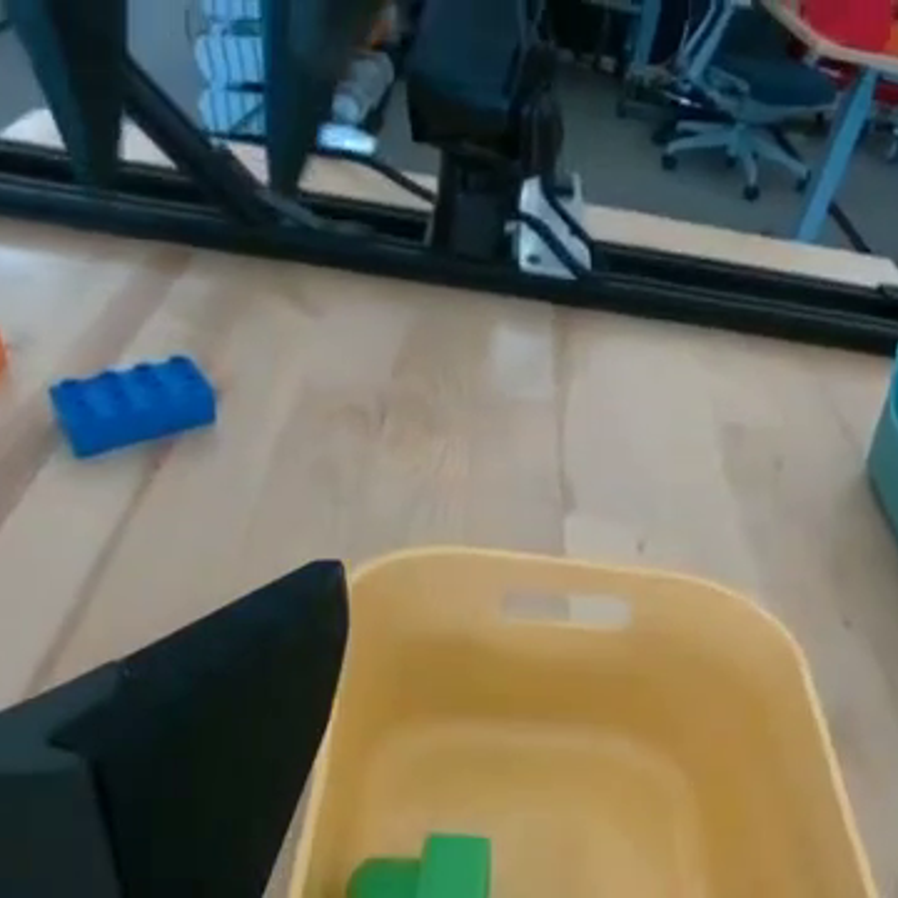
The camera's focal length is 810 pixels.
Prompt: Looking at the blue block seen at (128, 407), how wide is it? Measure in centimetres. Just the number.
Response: 3.3

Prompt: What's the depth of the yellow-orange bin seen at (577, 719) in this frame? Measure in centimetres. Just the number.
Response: 27.6

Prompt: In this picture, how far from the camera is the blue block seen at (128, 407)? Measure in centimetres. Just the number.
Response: 35.2

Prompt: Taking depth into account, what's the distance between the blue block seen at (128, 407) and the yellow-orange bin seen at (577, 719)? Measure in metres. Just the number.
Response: 0.238

